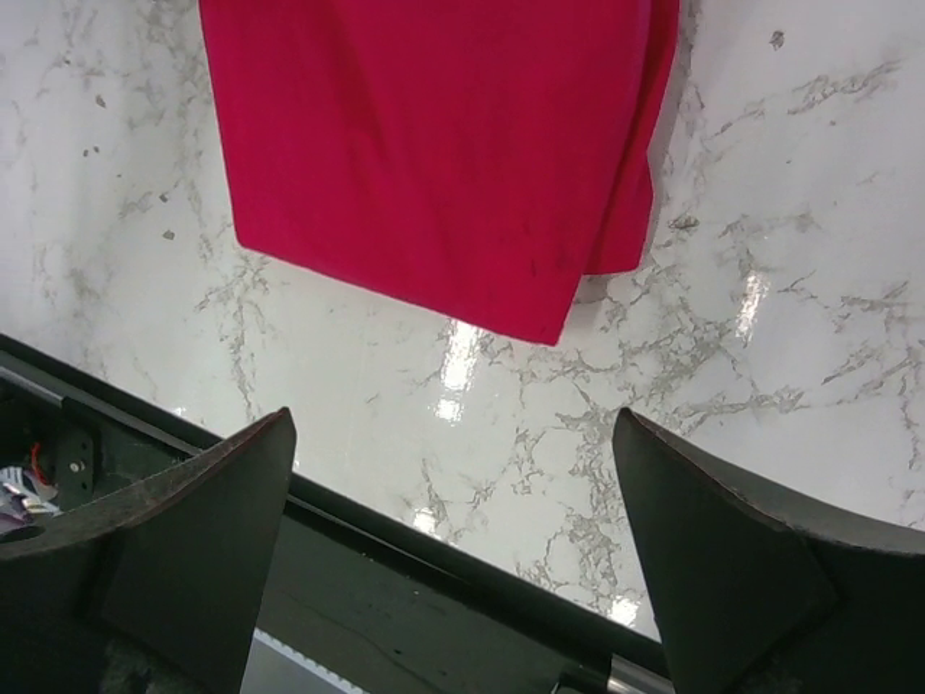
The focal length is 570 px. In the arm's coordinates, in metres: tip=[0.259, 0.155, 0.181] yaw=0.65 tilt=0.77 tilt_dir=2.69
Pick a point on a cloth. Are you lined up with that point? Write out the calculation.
Cloth: pixel (438, 155)
Where the gripper would land if lowered vertically: (580, 330)
Offset right in the picture ≈ -0.069 m
Offset up in the picture ≈ 0.089 m
Picture right, in the arm's axes = (cos(yaw), sin(yaw)) = (cos(0.65), sin(0.65)) = (0.796, 0.605)
Picture up, in the arm's axes = (-sin(yaw), cos(yaw)) = (-0.605, 0.796)
Move = offset right × picture right + offset up × picture up = -0.069 × (0.796, 0.605) + 0.089 × (-0.605, 0.796) = (-0.109, 0.029) m
Goal = tip + move = (0.259, 0.155) + (-0.109, 0.029) = (0.150, 0.184) m
Distance to move = √((-0.109)² + 0.029²) = 0.113 m
Lined up (within 0.02 m)? 0.113 ≥ 0.02, so no
